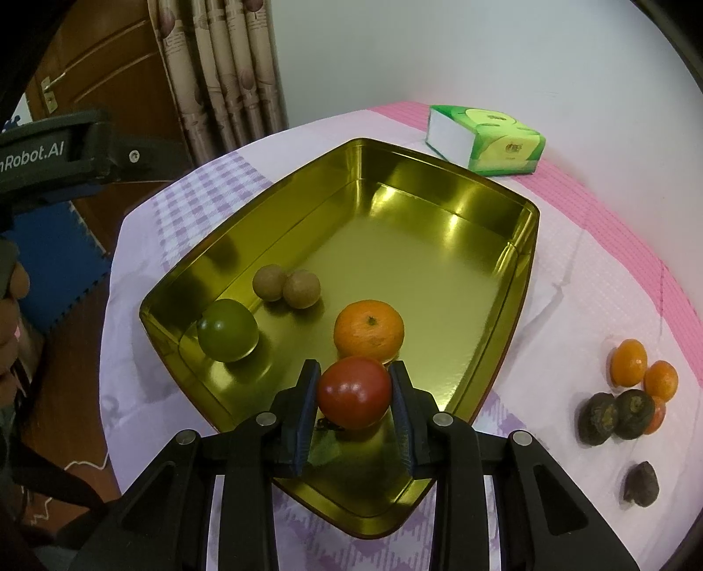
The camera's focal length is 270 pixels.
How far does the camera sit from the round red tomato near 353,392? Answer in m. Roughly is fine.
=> 0.10
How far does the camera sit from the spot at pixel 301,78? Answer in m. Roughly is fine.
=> 0.68
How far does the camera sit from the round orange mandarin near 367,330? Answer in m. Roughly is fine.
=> 0.14
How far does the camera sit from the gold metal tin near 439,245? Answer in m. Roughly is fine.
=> 0.20
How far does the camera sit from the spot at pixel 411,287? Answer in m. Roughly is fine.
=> 0.18
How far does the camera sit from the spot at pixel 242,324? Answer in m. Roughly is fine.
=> 0.14
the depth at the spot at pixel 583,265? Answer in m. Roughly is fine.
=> 0.19
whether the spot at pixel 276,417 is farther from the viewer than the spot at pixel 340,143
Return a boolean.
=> False
